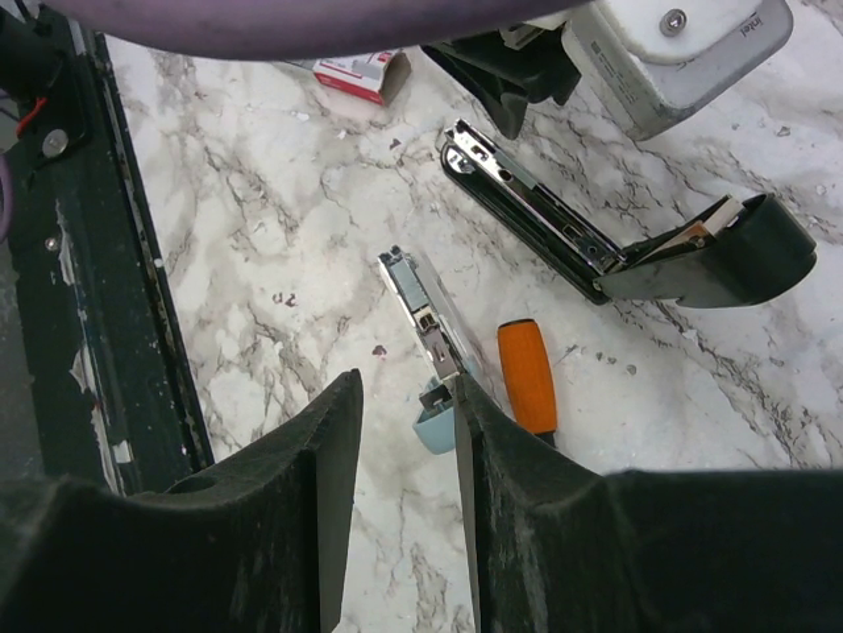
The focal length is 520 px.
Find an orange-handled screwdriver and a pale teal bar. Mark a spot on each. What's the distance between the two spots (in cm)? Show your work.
Orange-handled screwdriver: pixel (527, 375), depth ≈ 28.5 cm
Pale teal bar: pixel (428, 330), depth ≈ 30.5 cm
Gap across the image ≈ 6.0 cm
Depth gap = 30.5 - 28.5 = 2.0 cm
Total distance = √(gap across the image² + depth gap²) = √(6.0² + 2.0²) = 6.3 cm
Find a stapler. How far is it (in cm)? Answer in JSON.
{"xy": [527, 212], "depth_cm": 31.9}
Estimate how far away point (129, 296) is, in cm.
41.6
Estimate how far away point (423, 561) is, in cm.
30.2
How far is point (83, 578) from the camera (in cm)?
3.6
